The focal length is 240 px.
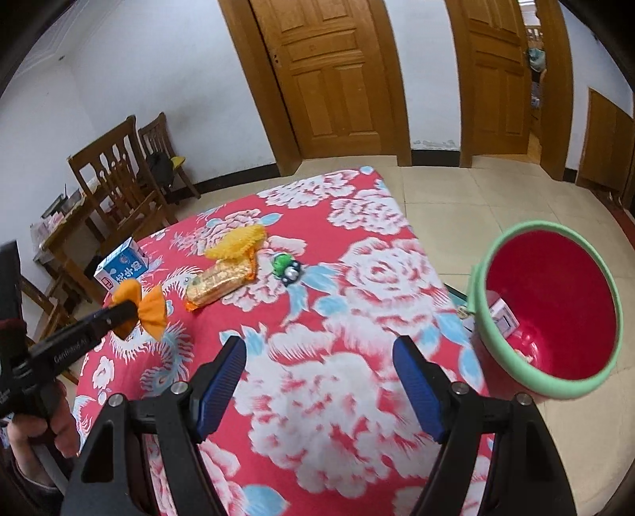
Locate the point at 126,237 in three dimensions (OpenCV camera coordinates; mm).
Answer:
(-906, -177, 877)

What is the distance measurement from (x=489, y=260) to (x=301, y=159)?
193.7 centimetres

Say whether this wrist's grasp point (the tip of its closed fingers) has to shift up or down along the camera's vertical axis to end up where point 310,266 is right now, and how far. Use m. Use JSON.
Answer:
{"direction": "up", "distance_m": 0.047}

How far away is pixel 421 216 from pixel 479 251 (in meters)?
0.349

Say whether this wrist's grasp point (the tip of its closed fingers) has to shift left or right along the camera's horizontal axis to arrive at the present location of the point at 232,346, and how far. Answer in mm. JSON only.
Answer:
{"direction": "left", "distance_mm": 40}

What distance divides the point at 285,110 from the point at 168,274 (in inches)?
69.97

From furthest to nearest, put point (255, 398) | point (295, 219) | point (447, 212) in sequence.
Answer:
point (447, 212), point (295, 219), point (255, 398)

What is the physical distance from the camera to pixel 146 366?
23.4cm

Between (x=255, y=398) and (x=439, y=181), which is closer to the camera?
(x=255, y=398)

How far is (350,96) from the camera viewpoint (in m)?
1.383

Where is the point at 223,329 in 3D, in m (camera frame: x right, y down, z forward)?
(-0.102, 0.058, 0.245)

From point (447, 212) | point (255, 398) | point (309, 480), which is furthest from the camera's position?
point (447, 212)

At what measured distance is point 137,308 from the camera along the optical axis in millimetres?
190

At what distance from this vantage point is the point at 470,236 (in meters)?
0.969

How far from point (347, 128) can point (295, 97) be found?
47.0 centimetres

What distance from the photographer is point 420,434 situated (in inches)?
5.38

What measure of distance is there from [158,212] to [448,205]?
5.055ft

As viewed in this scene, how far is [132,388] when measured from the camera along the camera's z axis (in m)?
0.215

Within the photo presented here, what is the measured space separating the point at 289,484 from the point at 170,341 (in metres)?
0.212

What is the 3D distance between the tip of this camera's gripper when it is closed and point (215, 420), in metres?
0.071

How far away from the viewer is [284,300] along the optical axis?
0.251 metres

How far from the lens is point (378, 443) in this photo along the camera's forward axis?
14.1 cm

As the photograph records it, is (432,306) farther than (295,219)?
No

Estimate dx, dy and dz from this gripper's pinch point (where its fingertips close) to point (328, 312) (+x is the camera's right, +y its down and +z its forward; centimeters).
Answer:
(0.9, -0.2, 9.9)

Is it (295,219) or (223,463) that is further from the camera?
(295,219)

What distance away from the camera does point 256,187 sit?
1.786 m

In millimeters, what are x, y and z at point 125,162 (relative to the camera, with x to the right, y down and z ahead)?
(-908, -532, 784)
